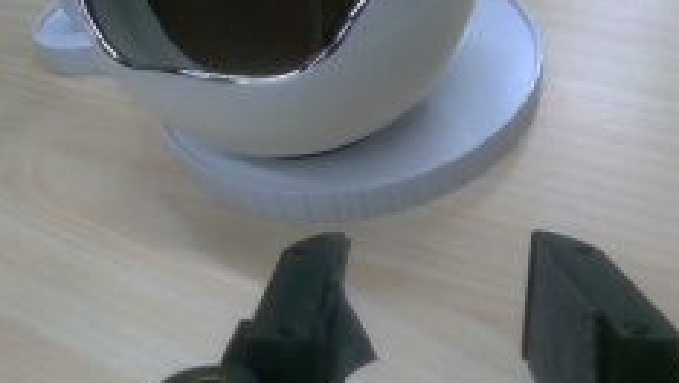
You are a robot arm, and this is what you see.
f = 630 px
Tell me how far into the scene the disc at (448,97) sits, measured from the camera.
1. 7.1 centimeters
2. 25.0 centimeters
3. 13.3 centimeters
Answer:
2.
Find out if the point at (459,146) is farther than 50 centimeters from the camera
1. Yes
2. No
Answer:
2.
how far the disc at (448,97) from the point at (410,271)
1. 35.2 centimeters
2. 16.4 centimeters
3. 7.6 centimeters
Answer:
3.
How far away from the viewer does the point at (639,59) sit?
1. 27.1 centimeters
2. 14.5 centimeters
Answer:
1.
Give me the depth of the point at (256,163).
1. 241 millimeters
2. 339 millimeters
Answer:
1.
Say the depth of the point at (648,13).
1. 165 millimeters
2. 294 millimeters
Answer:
2.
